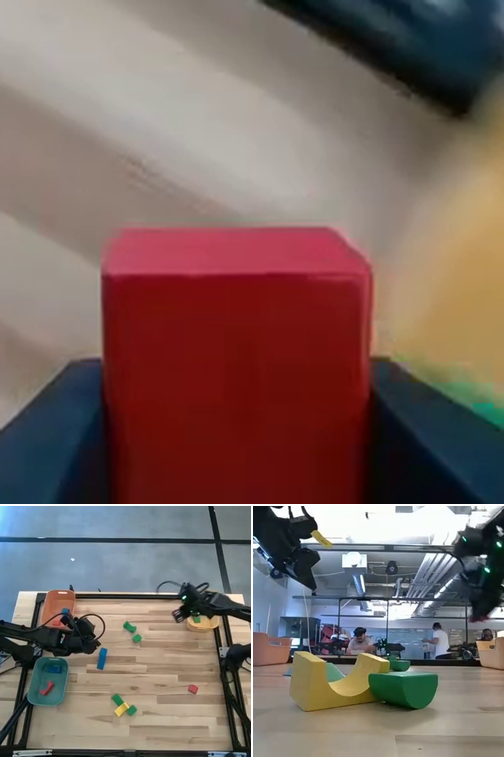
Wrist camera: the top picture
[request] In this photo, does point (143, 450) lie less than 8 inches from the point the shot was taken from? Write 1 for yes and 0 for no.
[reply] 1
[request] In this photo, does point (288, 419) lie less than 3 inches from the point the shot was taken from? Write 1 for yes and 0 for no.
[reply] 0
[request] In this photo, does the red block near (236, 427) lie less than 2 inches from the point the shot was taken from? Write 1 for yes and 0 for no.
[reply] 0
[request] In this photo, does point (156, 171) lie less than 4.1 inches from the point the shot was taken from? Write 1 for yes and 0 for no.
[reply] 0
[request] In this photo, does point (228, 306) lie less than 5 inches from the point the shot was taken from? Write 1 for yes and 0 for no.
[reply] 1
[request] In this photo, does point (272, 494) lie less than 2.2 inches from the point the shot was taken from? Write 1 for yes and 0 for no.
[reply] 0
